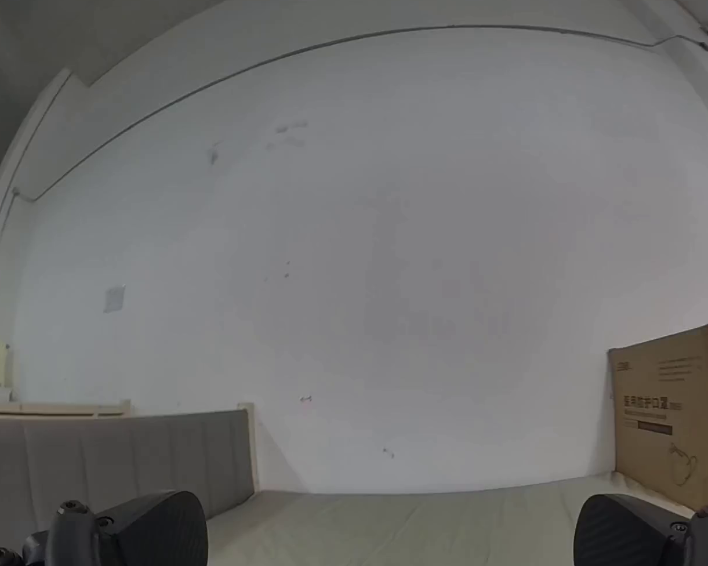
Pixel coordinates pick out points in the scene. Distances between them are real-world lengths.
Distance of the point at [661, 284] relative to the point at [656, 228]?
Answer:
0.29 m
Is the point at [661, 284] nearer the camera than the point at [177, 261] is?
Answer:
yes
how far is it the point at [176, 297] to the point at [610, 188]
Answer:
2.25 m
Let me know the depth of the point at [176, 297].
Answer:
1.62 m
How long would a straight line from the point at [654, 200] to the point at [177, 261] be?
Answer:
2.52 m
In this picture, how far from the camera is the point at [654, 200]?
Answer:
1.15 m
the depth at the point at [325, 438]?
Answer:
1.22 m
